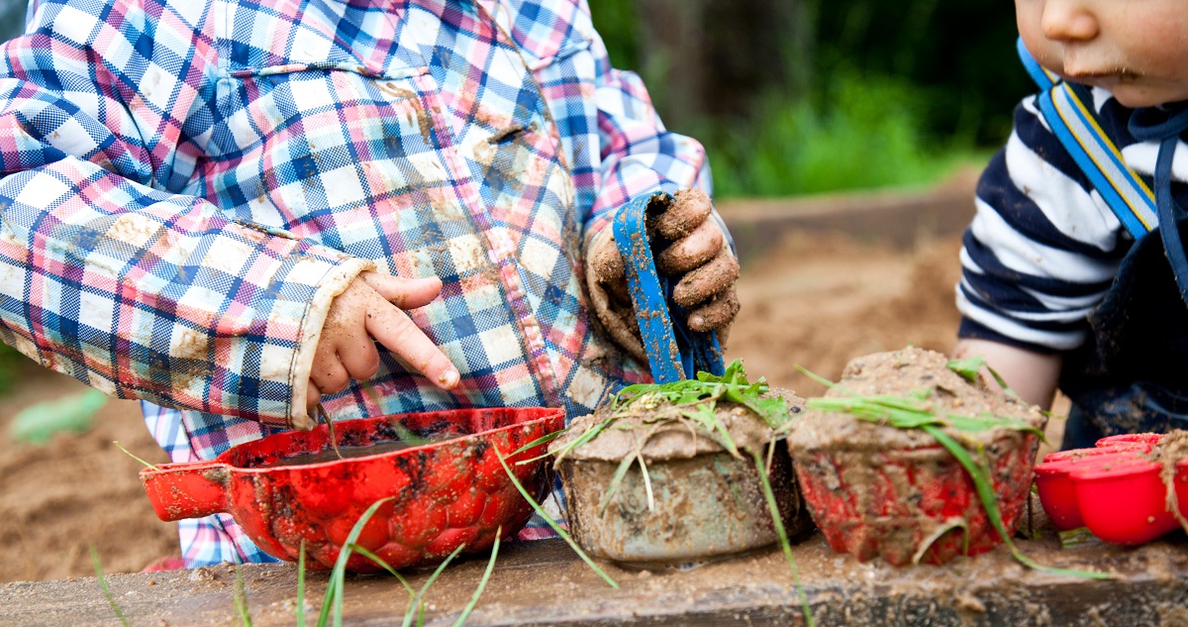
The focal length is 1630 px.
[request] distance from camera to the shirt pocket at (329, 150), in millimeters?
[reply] ~832 mm.
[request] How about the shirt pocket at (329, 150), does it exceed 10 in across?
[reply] Nope.
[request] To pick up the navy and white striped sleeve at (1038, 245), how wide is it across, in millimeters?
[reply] ~93 mm.
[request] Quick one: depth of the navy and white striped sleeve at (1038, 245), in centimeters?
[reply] ~93 cm.
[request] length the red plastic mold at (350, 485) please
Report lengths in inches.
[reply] ~7 in.
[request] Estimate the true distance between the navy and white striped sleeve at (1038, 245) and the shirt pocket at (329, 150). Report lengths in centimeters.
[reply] ~40 cm.
